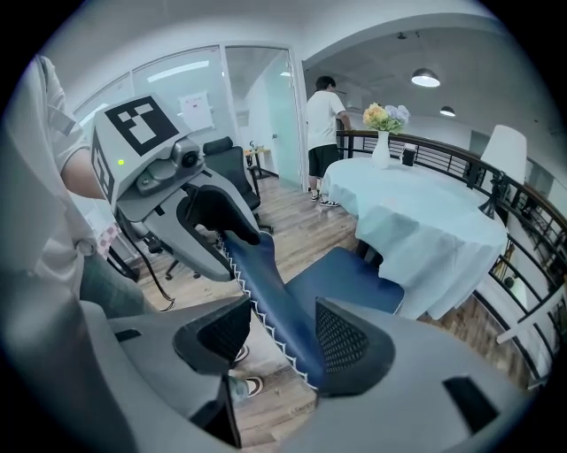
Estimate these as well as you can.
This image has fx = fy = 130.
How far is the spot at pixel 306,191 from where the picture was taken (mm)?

2324

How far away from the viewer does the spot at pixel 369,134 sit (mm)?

1052

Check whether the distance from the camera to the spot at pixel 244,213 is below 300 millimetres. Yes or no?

Yes.

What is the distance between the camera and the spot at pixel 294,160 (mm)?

2175

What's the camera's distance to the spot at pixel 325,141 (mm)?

1252

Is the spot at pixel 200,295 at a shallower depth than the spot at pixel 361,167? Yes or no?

No.

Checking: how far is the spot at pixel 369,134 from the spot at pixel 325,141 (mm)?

472

